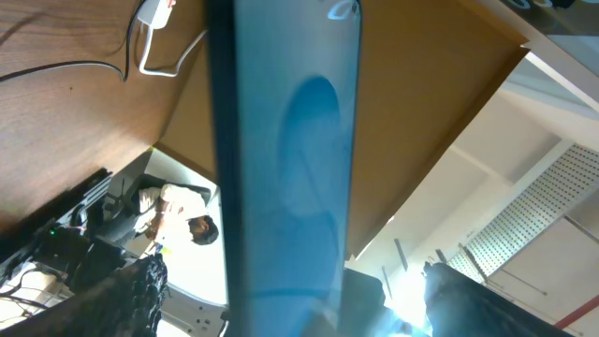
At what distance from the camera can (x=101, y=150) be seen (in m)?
0.599

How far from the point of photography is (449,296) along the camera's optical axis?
83mm

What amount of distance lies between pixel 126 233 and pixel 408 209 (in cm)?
255.2

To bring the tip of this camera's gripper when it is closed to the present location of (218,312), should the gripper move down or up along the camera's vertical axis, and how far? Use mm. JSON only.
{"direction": "down", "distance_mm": 187}

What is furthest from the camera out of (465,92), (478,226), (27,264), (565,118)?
(478,226)

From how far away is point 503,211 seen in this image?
290.8 centimetres

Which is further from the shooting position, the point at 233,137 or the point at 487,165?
the point at 487,165

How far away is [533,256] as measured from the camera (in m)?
2.533

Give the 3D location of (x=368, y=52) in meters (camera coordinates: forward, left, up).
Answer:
(0.847, -0.190, 0.325)

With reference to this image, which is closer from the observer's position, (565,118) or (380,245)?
(565,118)

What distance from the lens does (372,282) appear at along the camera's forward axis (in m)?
0.222

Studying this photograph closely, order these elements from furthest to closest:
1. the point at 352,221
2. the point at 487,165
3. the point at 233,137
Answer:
1. the point at 487,165
2. the point at 352,221
3. the point at 233,137

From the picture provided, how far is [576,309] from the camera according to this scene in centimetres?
260.6

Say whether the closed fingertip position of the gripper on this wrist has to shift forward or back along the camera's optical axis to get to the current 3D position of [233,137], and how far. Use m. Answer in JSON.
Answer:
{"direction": "back", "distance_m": 0.025}

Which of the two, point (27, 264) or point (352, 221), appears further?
point (352, 221)

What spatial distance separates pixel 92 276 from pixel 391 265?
3267 millimetres

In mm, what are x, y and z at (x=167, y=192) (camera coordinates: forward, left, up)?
(2377, 1044, -183)

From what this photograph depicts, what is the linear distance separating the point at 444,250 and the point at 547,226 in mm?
1005

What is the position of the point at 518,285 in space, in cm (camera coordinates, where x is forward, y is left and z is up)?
(263.4, -190.9, -101.6)

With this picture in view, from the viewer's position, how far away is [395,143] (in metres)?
0.937

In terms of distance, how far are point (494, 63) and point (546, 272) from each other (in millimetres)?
2590

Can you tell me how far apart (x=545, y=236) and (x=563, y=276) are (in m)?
0.438

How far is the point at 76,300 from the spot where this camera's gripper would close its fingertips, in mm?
57

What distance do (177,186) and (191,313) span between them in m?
2.105

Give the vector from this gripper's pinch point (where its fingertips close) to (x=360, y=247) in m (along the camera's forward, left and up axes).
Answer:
(0.975, -0.214, -0.243)

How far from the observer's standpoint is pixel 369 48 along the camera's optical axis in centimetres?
84.3

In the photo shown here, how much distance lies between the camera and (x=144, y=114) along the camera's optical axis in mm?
718
